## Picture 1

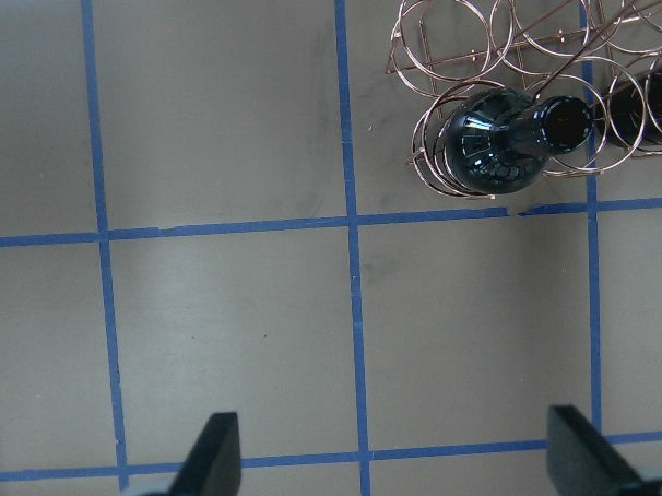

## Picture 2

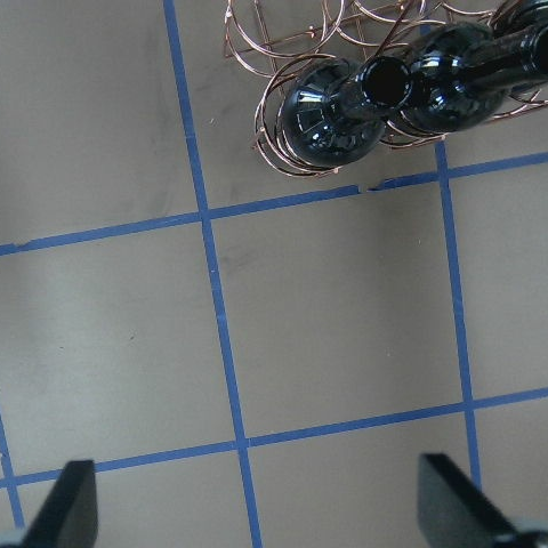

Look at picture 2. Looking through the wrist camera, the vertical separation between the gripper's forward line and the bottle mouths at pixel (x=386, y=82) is 143 millimeters up.
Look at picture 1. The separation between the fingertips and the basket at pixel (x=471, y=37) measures 423 millimeters.
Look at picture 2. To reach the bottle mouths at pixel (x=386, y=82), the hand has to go right.
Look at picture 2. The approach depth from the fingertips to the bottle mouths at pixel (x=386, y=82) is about 113 millimeters.
